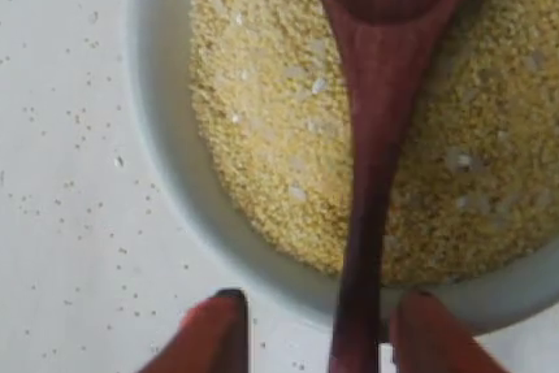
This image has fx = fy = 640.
Question: Suppose a grasp at the current spot misses the yellow grain near (544, 116). Seen from the camera, which side of the yellow grain near (544, 116) did the empty grasp land on, left or right?
Answer: left

Question: Consider two statements: the yellow grain near (544, 116) is to the right of the dark wooden spoon near (381, 77), and the yellow grain near (544, 116) is to the left of the dark wooden spoon near (381, 77). Which statement holds, the second claim or the first claim?
Answer: the first claim

Question: Say someone nudges the dark wooden spoon near (381, 77) straight toward the middle of the picture. Would it slide left or right?
Answer: left

